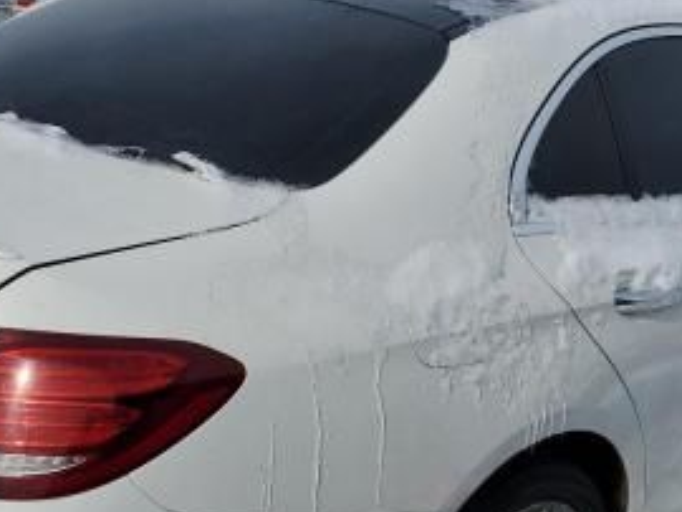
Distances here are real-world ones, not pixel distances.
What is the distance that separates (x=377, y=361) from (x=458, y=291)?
261mm

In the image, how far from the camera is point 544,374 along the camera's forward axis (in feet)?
8.19

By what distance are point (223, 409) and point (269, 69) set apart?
0.99m

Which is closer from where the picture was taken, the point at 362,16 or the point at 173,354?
the point at 173,354

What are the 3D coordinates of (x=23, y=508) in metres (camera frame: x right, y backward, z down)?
(-0.44, -1.84, 0.35)

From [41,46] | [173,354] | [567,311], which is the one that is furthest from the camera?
[41,46]

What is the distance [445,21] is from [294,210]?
79cm

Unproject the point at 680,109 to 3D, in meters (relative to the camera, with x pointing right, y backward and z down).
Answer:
(0.78, -3.20, -0.34)

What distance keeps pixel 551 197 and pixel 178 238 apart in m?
0.89

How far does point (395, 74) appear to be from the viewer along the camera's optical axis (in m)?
2.67

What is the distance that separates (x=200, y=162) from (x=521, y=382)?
69 centimetres

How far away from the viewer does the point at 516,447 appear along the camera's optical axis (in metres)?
2.44

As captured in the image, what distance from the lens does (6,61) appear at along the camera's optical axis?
2978 millimetres

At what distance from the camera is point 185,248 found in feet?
6.80

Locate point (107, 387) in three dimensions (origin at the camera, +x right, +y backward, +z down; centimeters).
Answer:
(-33, -188, 18)

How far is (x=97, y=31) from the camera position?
10.0 feet

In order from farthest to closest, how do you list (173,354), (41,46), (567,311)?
1. (41,46)
2. (567,311)
3. (173,354)

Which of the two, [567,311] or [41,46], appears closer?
[567,311]

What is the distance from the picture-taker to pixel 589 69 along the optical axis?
2.90 m

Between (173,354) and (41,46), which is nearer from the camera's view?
(173,354)

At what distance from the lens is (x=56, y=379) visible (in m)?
1.88

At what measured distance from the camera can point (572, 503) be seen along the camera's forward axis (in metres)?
2.68

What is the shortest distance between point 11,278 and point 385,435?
0.65m
